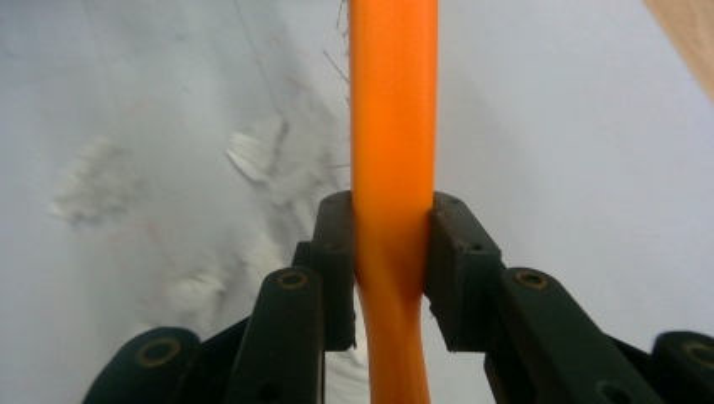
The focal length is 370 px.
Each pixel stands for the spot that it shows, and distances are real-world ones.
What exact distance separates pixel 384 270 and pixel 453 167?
0.159 meters

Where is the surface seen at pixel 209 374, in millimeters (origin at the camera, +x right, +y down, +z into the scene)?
(-25, 30, 63)

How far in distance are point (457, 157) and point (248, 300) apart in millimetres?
156

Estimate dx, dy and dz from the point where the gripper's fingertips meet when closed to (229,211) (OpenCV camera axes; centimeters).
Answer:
(-8.4, -0.1, 10.5)

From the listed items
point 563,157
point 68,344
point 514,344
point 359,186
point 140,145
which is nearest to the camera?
point 514,344

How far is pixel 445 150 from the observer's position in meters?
0.239

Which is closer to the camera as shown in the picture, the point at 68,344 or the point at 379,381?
the point at 379,381

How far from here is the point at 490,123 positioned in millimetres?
248

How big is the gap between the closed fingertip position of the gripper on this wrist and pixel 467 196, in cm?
13.7

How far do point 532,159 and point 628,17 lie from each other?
151mm

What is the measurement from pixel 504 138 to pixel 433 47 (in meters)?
0.179

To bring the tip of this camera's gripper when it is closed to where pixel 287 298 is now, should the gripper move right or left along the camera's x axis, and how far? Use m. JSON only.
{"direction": "left", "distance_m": 0.021}

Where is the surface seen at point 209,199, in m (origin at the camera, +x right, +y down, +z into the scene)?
(-0.087, -0.001, 0.217)

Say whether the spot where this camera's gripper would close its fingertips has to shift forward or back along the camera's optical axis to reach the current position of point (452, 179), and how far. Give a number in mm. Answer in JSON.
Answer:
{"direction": "forward", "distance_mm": 123}

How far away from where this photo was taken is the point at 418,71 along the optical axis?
86 millimetres

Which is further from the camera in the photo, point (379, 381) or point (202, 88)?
point (202, 88)

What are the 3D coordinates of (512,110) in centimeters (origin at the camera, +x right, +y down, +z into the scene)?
(10.8, -6.3, 25.2)

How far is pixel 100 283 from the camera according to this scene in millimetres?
200

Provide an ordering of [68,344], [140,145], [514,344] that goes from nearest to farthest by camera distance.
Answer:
[514,344]
[68,344]
[140,145]

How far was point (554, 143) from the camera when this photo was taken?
0.818ft

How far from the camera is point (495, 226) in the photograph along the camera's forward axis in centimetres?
23.1

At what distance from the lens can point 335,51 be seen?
0.250 metres

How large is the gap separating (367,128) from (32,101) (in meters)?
0.242

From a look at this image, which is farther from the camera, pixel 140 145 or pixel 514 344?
pixel 140 145

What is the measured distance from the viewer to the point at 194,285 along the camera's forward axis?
0.671 feet

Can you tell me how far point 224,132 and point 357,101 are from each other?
0.163 meters

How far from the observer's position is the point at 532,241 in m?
0.231
